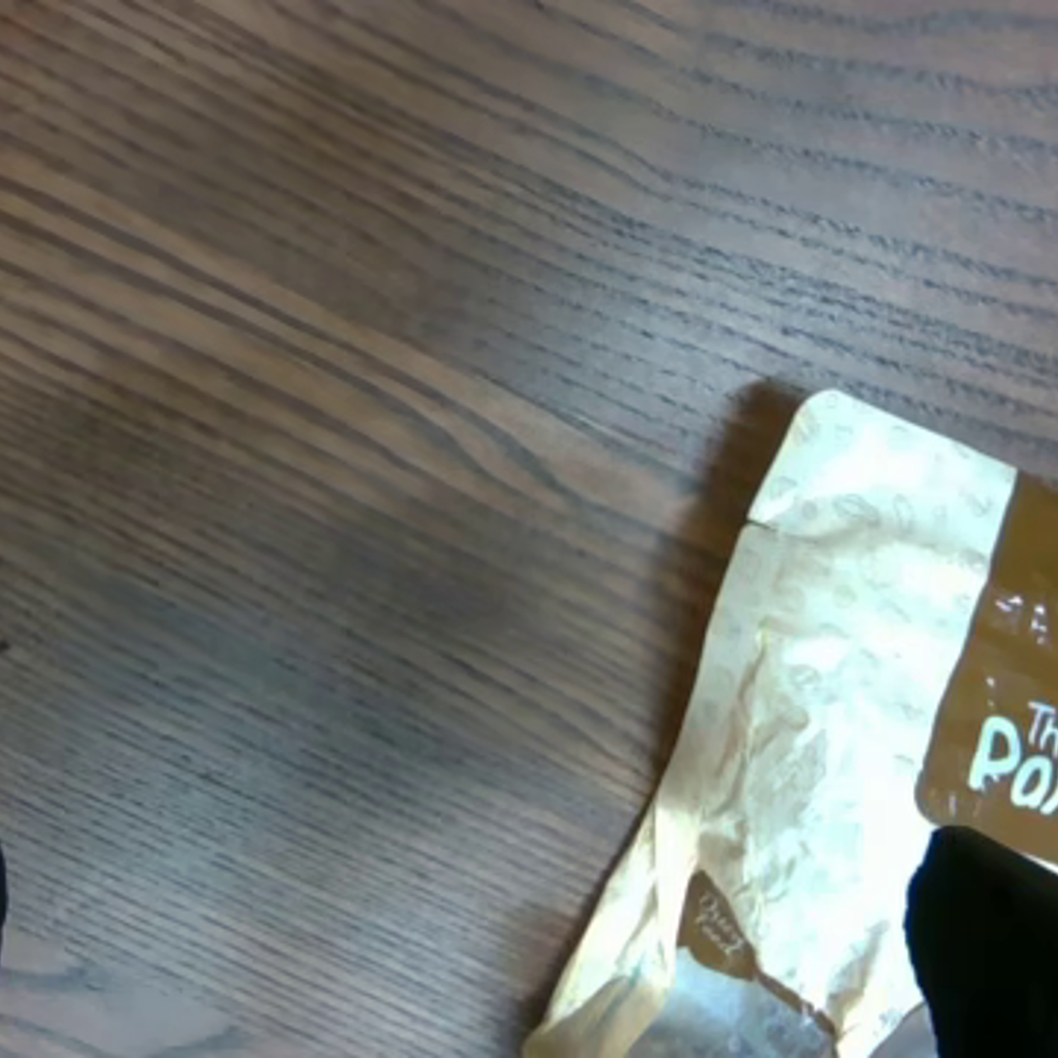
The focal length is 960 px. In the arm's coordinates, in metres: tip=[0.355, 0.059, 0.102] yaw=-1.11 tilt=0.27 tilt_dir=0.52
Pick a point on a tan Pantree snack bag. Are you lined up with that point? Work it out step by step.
Tan Pantree snack bag: pixel (985, 665)
Where the gripper would land: (449, 592)
Gap right in the image ≈ 0.098 m
Gap up in the image ≈ -0.003 m
Image right, in the arm's axes = (cos(yaw), sin(yaw)) = (cos(-1.11), sin(-1.11)) = (0.445, -0.896)
Image up, in the arm's axes = (-sin(yaw), cos(yaw)) = (0.896, 0.445)
Move = gap right · image right + gap up · image up = 0.098 · (0.445, -0.896) + (-0.003) · (0.896, 0.445) = (0.041, -0.089) m
Goal = tip + move = (0.355, 0.059) + (0.041, -0.089) = (0.396, -0.030) m
Length of the move = √(0.041² + (-0.089)²) = 0.098 m
Lined up (within 0.02 m)? 0.098 ≥ 0.02, so no
